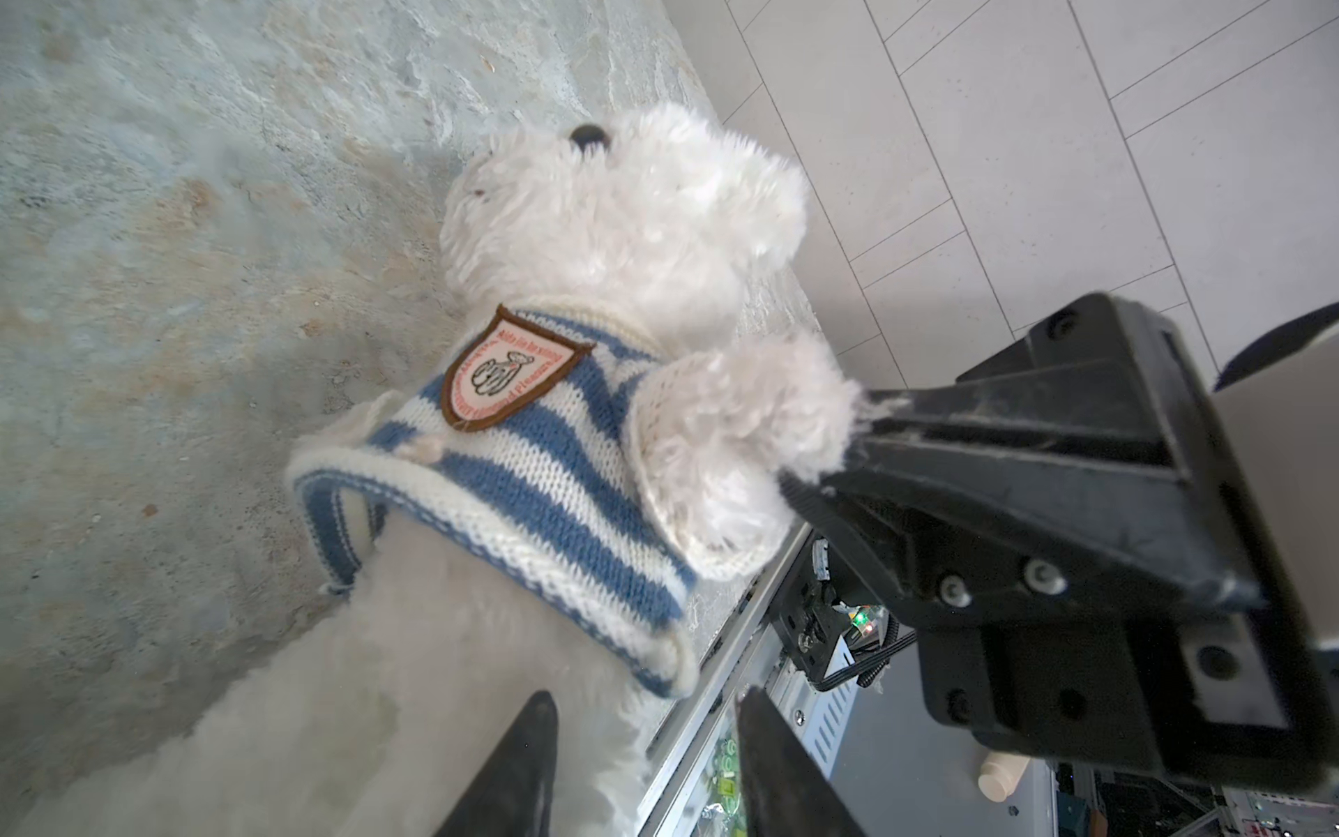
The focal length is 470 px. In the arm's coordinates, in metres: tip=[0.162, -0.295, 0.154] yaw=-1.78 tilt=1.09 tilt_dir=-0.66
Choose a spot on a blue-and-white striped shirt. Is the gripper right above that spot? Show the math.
Blue-and-white striped shirt: pixel (535, 478)
Going straight down, the gripper lands at: (607, 714)
Error right in the image ≈ -0.026 m
Error up in the image ≈ 0.042 m
Image right, in the arm's axes = (cos(yaw), sin(yaw)) = (cos(-1.78), sin(-1.78)) = (-0.208, -0.978)
Image up, in the arm's axes = (-sin(yaw), cos(yaw)) = (0.978, -0.208)
Move = error right × image right + error up × image up = -0.026 × (-0.208, -0.978) + 0.042 × (0.978, -0.208) = (0.046, 0.017) m
Goal = tip + move = (0.162, -0.295) + (0.046, 0.017) = (0.208, -0.278) m
Length of the move = √(0.046² + 0.017²) = 0.049 m
Lined up (within 0.02 m)? 0.049 ≥ 0.02, so no
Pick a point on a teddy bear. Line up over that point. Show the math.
Teddy bear: pixel (616, 217)
Going straight down, the gripper lands at: (607, 714)
Error right in the image ≈ -0.006 m
Error up in the image ≈ 0.136 m
Image right, in the arm's axes = (cos(yaw), sin(yaw)) = (cos(-1.78), sin(-1.78)) = (-0.208, -0.978)
Image up, in the arm's axes = (-sin(yaw), cos(yaw)) = (0.978, -0.208)
Move = error right × image right + error up × image up = -0.006 × (-0.208, -0.978) + 0.136 × (0.978, -0.208) = (0.134, -0.022) m
Goal = tip + move = (0.162, -0.295) + (0.134, -0.022) = (0.296, -0.317) m
Length of the move = √(0.134² + (-0.022)²) = 0.136 m
Lined up before the move (within 0.02 m)? 0.136 ≥ 0.02, so no
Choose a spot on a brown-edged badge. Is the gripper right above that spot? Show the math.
Brown-edged badge: pixel (508, 370)
Going straight down, the gripper lands at: (607, 714)
Error right in the image ≈ -0.031 m
Error up in the image ≈ 0.073 m
Image right, in the arm's axes = (cos(yaw), sin(yaw)) = (cos(-1.78), sin(-1.78)) = (-0.208, -0.978)
Image up, in the arm's axes = (-sin(yaw), cos(yaw)) = (0.978, -0.208)
Move = error right × image right + error up × image up = -0.031 × (-0.208, -0.978) + 0.073 × (0.978, -0.208) = (0.078, 0.015) m
Goal = tip + move = (0.162, -0.295) + (0.078, 0.015) = (0.240, -0.280) m
Length of the move = √(0.078² + 0.015²) = 0.079 m
Lined up (within 0.02 m)? 0.079 ≥ 0.02, so no
